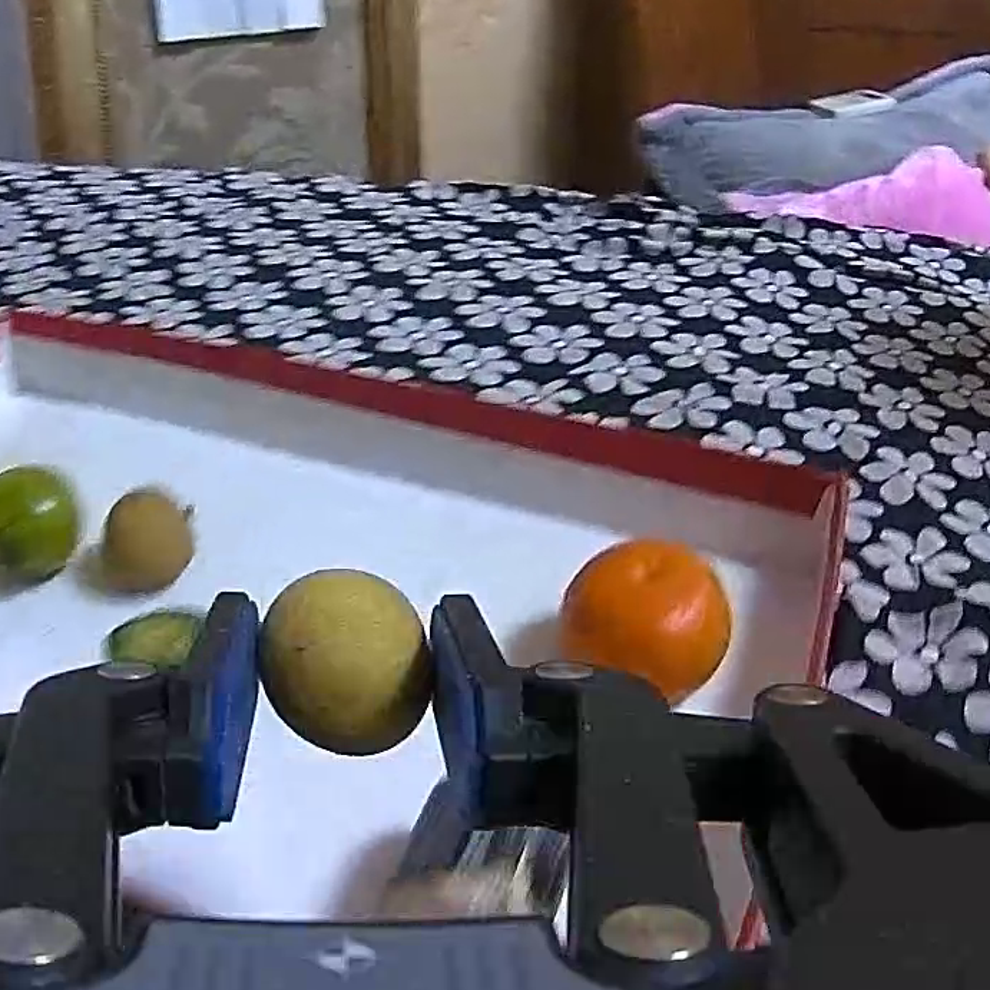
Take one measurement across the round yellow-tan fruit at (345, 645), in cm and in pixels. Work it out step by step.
True span ≈ 2.3 cm
Edges: (345, 569), (345, 755)
Span in the image = 755 - 569 = 186 px
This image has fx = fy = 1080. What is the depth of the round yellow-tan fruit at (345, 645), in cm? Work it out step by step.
Distance from the camera = focal length · true span / span in the image = 1080 · 2.3 / 186 = 13.4 cm
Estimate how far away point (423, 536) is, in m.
0.324
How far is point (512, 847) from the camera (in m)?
0.184
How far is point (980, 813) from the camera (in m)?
0.066
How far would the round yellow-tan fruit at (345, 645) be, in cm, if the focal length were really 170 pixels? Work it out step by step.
Distance from the camera = focal length · true span / span in the image = 170 · 2.3 / 186 = 2.1 cm
